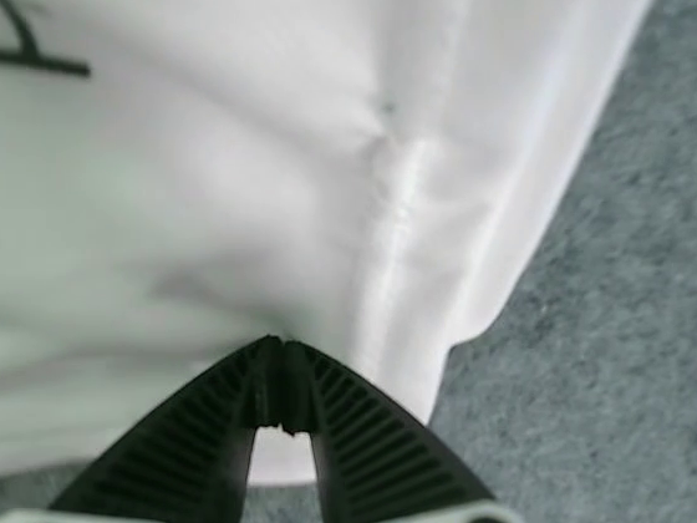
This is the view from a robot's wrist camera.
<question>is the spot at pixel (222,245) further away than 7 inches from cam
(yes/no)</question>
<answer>no</answer>
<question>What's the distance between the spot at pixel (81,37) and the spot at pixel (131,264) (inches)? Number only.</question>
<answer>1.9</answer>
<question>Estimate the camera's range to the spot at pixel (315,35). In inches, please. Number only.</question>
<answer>4.7</answer>
